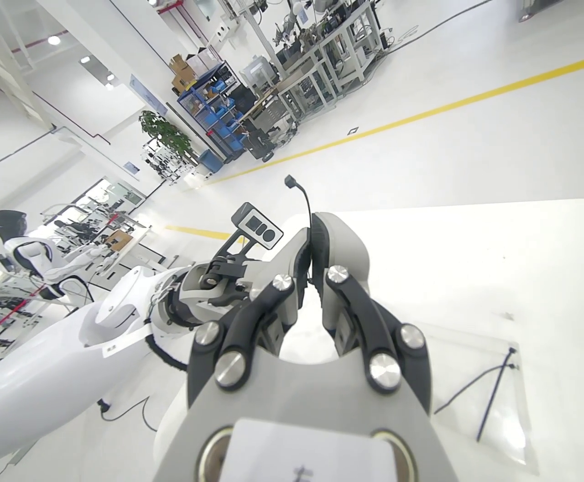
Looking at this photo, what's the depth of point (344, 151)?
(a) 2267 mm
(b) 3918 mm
(a) 2267 mm
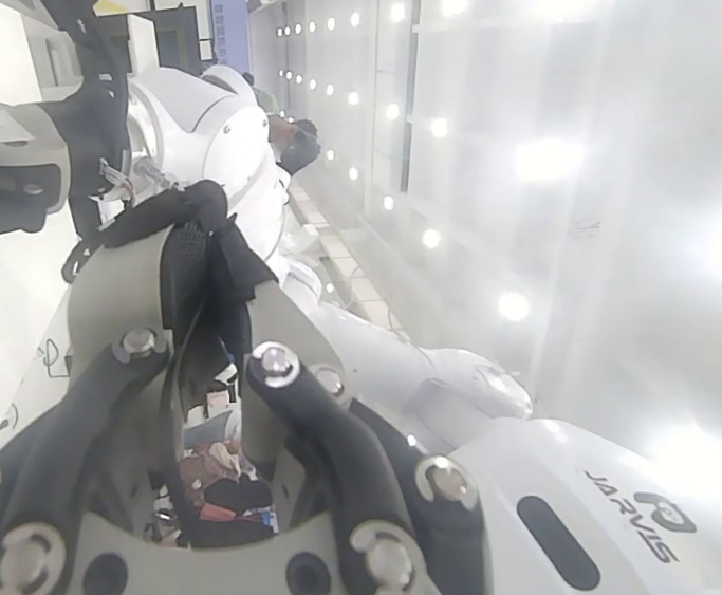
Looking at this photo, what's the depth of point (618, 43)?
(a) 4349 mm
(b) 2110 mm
(a) 4349 mm
